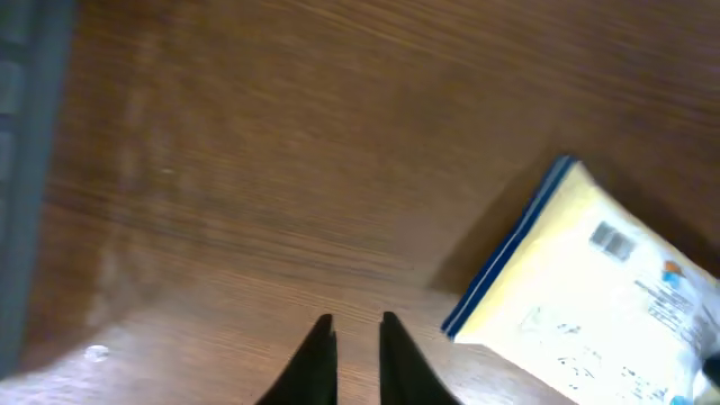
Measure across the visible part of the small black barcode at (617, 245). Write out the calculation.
Actual size ≈ 2.7 cm
Edges: (596, 230), (629, 254)
Size in pixels = sqrt((629 - 596)^2 + (254 - 230)^2) = 41 px
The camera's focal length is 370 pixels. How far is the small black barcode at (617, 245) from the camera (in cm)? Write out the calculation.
Distance = focal length * actual size / size in pixels = 370 * 2.7 / 41 = 24.4 cm
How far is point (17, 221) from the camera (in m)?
0.221
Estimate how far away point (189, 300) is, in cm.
25.5
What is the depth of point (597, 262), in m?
0.242
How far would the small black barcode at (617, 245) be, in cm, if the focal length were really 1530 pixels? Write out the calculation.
Distance = focal length * actual size / size in pixels = 1530 * 2.7 / 41 = 100.8 cm
